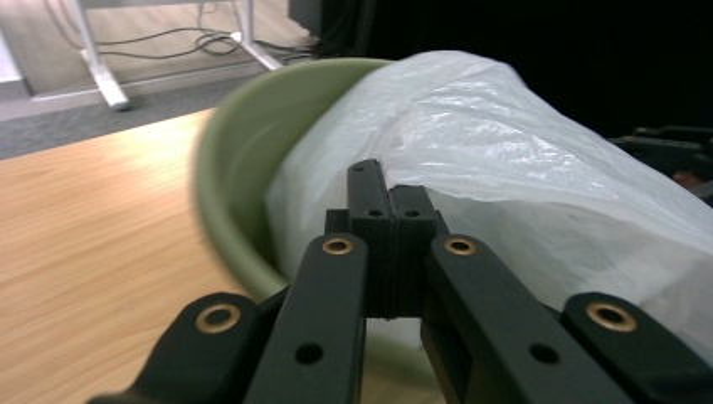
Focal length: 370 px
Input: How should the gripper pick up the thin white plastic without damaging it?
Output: Pinch a loose fold gently and lift it slowly so that it doesn't tear.
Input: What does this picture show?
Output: A black robot gripper with closed fingers is in front of a green bin with a white plastic bag in it, on a wooden surface.
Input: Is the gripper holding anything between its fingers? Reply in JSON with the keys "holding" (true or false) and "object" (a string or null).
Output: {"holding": false, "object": null}
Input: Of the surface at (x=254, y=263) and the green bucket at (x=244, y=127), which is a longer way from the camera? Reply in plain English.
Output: Of the surface at (x=254, y=263) and the green bucket at (x=244, y=127), the more distant from the viewpoint is the green bucket at (x=244, y=127).
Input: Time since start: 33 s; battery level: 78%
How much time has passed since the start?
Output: 33 seconds have passed since the start.
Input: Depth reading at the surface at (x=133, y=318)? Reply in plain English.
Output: From the viewpoint of this photo, the surface at (x=133, y=318) is 295 millimeters away.
